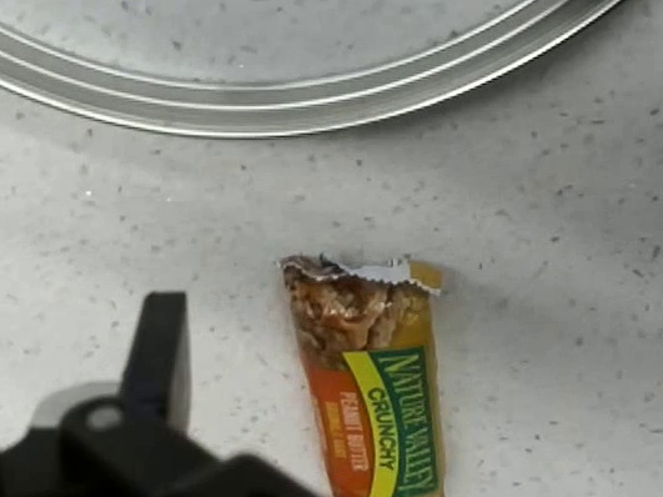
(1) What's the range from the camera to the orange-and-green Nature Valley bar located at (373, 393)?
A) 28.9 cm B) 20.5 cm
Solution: A
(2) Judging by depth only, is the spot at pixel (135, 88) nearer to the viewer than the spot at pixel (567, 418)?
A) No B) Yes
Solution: B
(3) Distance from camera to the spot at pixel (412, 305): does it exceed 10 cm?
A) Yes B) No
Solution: A
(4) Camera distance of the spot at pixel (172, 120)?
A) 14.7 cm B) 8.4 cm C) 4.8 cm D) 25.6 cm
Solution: D
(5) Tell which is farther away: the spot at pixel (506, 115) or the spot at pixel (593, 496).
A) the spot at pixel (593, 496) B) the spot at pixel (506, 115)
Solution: A
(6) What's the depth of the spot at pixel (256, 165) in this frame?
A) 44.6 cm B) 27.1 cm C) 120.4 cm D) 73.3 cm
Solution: B
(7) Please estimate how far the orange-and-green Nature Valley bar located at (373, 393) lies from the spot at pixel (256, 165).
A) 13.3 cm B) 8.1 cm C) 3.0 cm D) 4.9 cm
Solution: B
